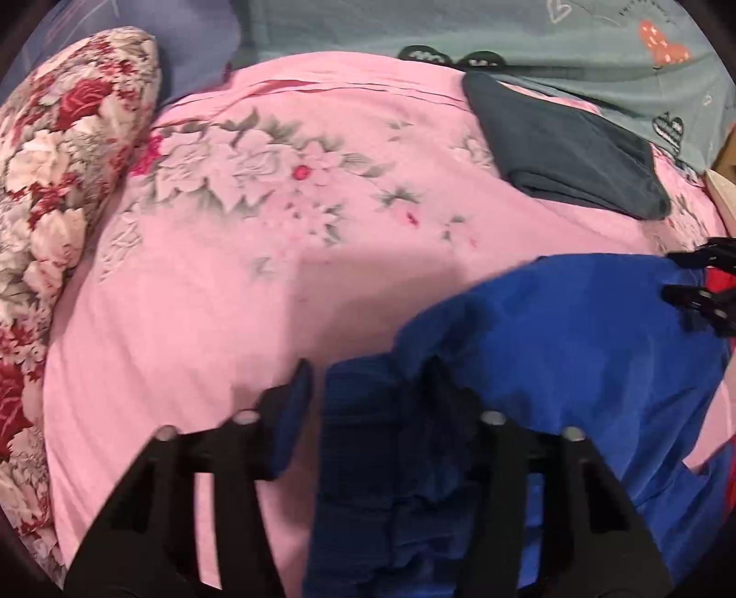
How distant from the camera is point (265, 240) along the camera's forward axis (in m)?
0.162

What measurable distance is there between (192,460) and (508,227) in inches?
8.08

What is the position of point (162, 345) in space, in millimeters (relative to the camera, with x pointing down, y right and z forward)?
(30, -117, 128)

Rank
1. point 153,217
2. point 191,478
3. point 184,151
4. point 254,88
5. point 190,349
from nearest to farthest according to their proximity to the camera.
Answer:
point 191,478, point 190,349, point 153,217, point 184,151, point 254,88

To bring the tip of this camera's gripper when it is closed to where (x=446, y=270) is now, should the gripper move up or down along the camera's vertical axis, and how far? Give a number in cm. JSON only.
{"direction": "up", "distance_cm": 4.7}

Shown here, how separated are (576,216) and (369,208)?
169 mm

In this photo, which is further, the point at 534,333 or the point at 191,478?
the point at 534,333

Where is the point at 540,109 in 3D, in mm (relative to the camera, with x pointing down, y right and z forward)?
(-200, 189, 217)

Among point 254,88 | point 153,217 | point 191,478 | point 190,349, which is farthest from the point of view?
point 254,88

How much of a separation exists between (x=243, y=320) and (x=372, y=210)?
101 mm

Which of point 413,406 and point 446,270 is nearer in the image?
point 413,406

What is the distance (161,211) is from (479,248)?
0.236 m

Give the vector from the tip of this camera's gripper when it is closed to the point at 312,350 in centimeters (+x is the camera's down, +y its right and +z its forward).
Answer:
(-0.7, -2.6, 0.1)

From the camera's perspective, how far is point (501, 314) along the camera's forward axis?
0.107 meters

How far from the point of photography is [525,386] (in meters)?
0.103

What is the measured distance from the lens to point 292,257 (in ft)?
0.511

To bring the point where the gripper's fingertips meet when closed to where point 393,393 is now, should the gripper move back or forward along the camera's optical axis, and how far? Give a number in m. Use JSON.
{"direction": "back", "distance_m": 0.035}

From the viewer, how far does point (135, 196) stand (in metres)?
0.185

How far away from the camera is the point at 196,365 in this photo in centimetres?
12.5

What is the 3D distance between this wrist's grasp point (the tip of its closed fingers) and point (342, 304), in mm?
34

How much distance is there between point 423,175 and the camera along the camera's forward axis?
0.189 metres

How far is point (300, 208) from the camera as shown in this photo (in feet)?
0.568

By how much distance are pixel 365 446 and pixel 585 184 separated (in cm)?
25.9

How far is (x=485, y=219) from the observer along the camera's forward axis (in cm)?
17.2

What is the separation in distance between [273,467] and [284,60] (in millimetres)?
380

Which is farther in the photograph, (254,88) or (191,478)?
(254,88)

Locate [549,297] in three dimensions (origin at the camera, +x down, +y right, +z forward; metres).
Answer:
(0.002, 0.083, 0.110)
